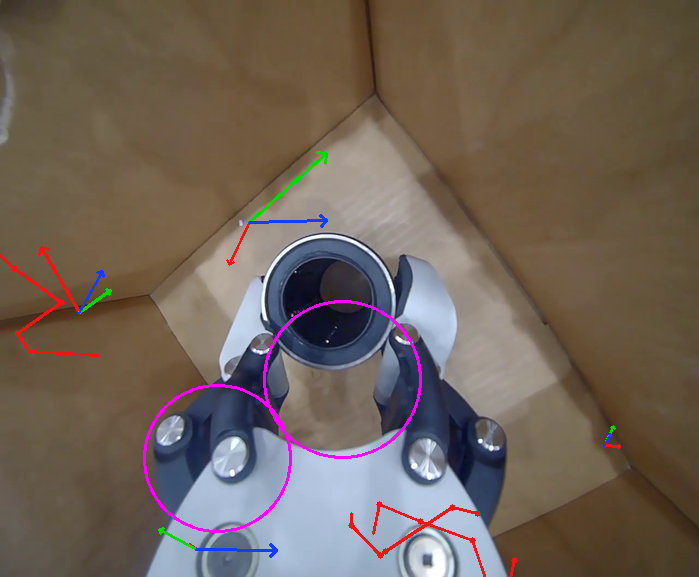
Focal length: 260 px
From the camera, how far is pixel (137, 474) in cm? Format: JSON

{"value_cm": 12.6}

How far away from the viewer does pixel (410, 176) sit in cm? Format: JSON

{"value_cm": 15.5}

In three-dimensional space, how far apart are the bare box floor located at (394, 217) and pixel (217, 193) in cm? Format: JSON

{"value_cm": 10.3}

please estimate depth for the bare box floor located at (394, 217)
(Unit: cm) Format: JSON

{"value_cm": 15.9}

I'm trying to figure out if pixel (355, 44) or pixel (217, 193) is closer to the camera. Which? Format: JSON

{"value": "pixel (355, 44)"}

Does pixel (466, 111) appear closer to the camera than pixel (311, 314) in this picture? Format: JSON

{"value": true}

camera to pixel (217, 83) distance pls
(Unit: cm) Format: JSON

{"value_cm": 8.9}

